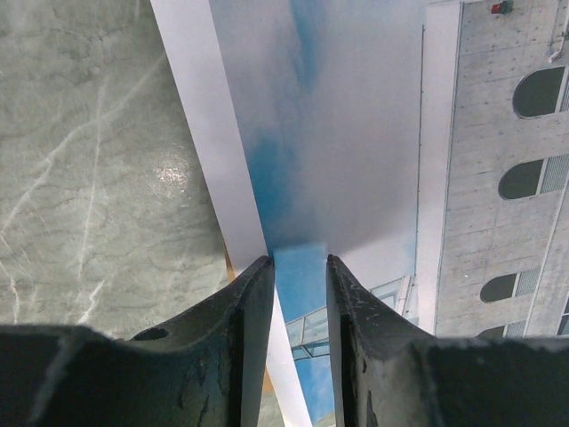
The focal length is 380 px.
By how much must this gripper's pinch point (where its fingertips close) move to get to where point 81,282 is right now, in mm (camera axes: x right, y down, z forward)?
(-84, 8, 4)

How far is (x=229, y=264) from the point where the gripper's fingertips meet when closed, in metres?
0.028

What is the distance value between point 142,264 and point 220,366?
9.3 cm

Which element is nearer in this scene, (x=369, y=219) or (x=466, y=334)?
(x=369, y=219)

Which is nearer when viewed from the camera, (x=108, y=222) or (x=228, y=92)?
(x=228, y=92)

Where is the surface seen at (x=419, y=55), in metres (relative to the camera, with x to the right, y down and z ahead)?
(0.043, -0.050, 0.119)

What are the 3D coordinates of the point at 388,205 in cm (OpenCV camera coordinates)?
(4.1, -0.3, 14.8)

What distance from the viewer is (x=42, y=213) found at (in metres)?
0.136

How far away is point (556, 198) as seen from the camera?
15.5cm

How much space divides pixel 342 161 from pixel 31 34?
9.8 centimetres

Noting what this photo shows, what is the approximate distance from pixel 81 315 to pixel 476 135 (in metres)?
0.171

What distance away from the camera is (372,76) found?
0.121 meters

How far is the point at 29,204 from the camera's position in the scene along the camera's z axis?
0.134m

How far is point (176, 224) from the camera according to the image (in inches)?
5.68

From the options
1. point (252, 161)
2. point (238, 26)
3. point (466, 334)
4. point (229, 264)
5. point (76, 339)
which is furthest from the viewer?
point (466, 334)

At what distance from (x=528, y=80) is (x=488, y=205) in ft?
0.166

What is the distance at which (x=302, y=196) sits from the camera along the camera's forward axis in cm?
14.1

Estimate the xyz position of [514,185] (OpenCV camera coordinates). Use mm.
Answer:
(94, -12, 149)

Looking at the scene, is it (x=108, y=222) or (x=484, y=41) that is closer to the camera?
(x=484, y=41)

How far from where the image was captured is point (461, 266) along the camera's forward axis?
6.69 inches

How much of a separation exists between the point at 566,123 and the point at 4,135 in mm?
192

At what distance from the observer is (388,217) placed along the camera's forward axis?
0.496ft

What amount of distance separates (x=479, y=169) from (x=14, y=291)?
18.4 cm

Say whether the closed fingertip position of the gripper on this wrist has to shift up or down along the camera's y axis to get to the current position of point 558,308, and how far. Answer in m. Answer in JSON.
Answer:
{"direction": "down", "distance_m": 0.032}

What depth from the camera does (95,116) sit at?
0.396 feet

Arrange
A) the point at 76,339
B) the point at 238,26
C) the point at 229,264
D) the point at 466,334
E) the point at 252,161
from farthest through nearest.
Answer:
the point at 466,334
the point at 229,264
the point at 252,161
the point at 238,26
the point at 76,339

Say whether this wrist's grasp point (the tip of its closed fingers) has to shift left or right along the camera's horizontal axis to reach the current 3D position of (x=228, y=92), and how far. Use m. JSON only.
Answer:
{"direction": "left", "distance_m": 0.023}
